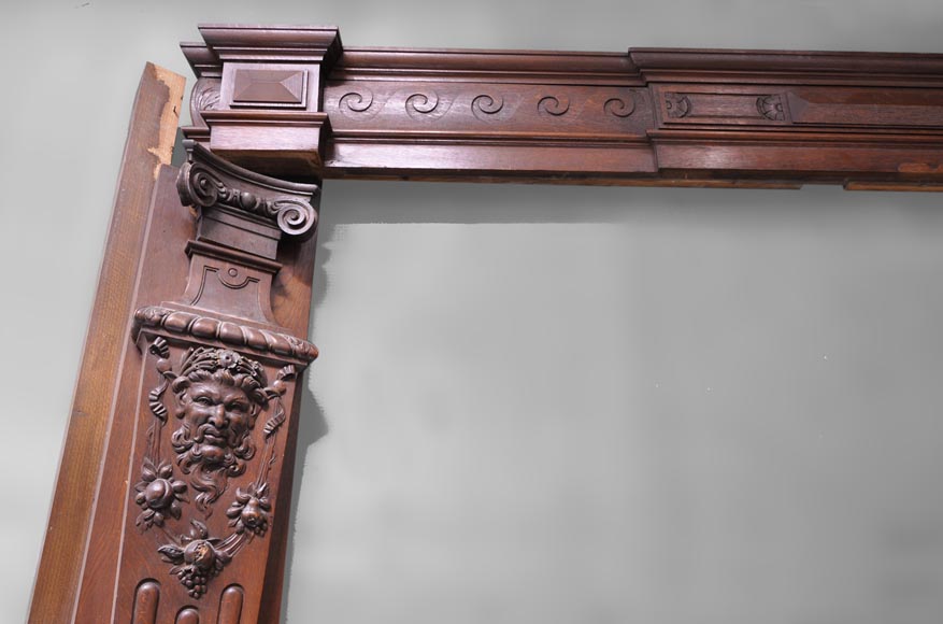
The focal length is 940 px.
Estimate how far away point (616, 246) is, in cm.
127.2
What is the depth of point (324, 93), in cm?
128.5
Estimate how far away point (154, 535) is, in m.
1.013
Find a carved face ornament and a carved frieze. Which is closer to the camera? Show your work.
Carved face ornament: pixel (216, 419), depth ≈ 104.4 cm
Carved frieze: pixel (485, 109), depth ≈ 129.3 cm
Depths: 104.4 < 129.3
Answer: carved face ornament
